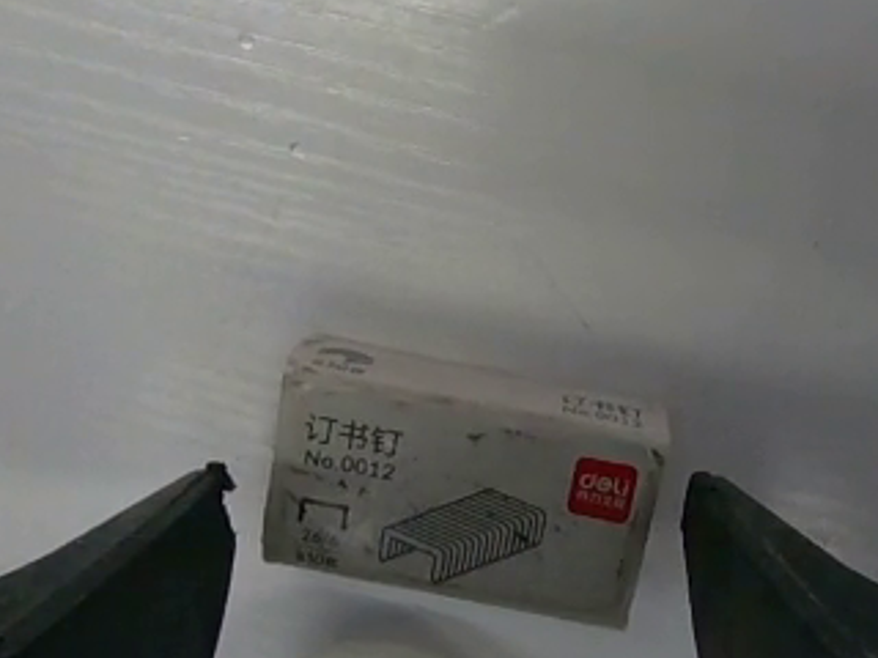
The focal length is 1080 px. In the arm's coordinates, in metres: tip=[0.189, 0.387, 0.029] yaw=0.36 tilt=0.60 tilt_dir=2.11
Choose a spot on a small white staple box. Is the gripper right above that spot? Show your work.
Small white staple box: at (432, 475)
Going straight down, the gripper lands at: (453, 503)
Gap right in the image ≈ -0.003 m
Gap up in the image ≈ 0.004 m
Image right, in the arm's axes = (cos(yaw), sin(yaw)) = (cos(0.36), sin(0.36)) = (0.936, 0.352)
Image up, in the arm's axes = (-sin(yaw), cos(yaw)) = (-0.352, 0.936)
Move = gap right × image right + gap up × image up = -0.003 × (0.936, 0.352) + 0.004 × (-0.352, 0.936) = (-0.004, 0.003) m
Goal = tip + move = (0.189, 0.387) + (-0.004, 0.003) = (0.185, 0.390) m
Distance to move = √((-0.004)² + 0.003²) = 0.005 m
Lined up (within 0.02 m)? 0.005 < 0.02, so yes
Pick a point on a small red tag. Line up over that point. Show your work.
Small red tag: at (602, 489)
Going straight down, the gripper lands at: (453, 503)
Gap right in the image ≈ 0.020 m
Gap up in the image ≈ 0.003 m
Image right, in the arm's axes = (cos(yaw), sin(yaw)) = (cos(0.36), sin(0.36)) = (0.936, 0.352)
Image up, in the arm's axes = (-sin(yaw), cos(yaw)) = (-0.352, 0.936)
Move = gap right × image right + gap up × image up = 0.020 × (0.936, 0.352) + 0.003 × (-0.352, 0.936) = (0.018, 0.010) m
Goal = tip + move = (0.189, 0.387) + (0.018, 0.010) = (0.207, 0.397) m
Distance to move = √(0.018² + 0.010²) = 0.021 m
Lined up already (within 0.02 m)? 0.021 ≥ 0.02, so no
